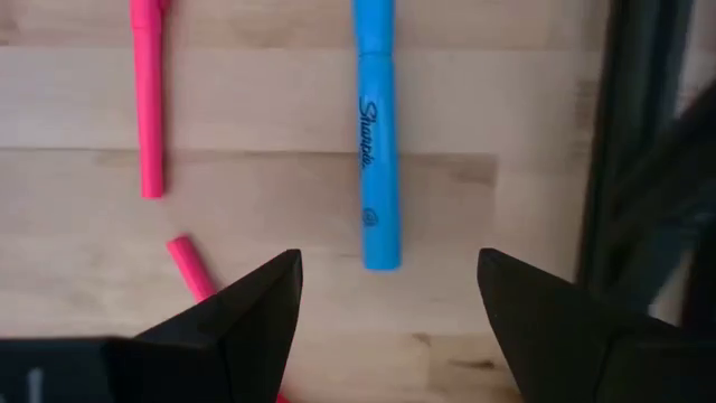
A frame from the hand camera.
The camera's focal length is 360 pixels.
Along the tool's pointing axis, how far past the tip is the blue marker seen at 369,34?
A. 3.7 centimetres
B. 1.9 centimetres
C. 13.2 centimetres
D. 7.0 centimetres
D. 7.0 centimetres
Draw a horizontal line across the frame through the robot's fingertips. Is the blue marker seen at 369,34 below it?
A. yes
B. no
B. no
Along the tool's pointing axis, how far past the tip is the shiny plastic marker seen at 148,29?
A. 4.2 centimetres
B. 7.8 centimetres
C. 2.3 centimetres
B. 7.8 centimetres
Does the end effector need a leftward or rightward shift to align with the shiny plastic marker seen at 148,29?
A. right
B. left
B. left
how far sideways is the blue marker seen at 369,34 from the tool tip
Left: 0.7 centimetres
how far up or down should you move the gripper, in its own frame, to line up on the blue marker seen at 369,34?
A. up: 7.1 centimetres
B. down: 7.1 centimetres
A. up: 7.1 centimetres
